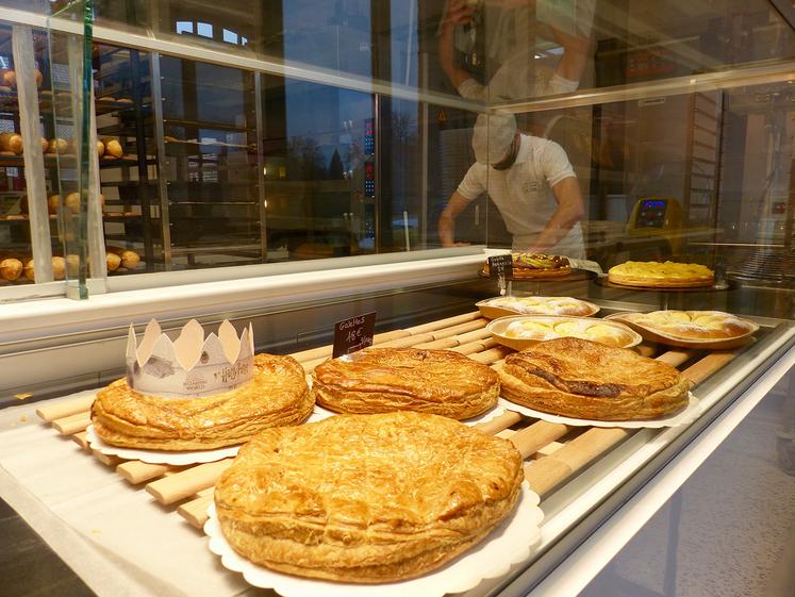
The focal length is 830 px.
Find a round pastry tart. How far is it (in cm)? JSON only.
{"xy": [366, 495], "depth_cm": 82.0}
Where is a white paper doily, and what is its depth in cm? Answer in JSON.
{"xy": [623, 424], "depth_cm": 112.3}
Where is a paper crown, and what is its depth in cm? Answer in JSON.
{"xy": [189, 361], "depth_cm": 104.4}
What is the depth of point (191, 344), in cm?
105.5
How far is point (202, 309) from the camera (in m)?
1.408
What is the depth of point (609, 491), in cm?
98.2
